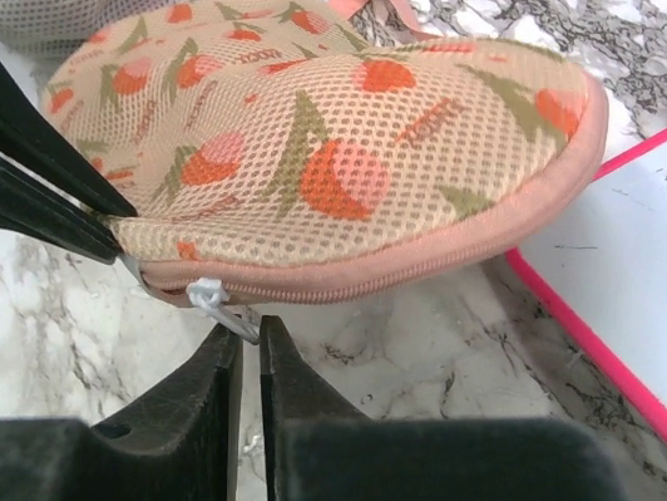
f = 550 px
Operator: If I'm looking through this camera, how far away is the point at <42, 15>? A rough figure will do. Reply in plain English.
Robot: 0.33 m.
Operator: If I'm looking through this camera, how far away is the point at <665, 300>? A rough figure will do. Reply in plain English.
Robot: 0.18 m.
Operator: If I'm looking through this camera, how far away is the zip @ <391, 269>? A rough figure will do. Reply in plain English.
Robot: 0.12 m.
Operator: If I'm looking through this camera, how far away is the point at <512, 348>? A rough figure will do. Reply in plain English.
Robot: 0.24 m.
